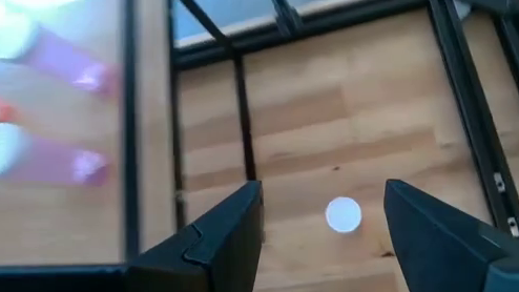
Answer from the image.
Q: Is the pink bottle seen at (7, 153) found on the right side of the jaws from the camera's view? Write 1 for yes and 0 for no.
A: 0
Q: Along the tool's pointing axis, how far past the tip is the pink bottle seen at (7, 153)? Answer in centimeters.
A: 4.8 cm
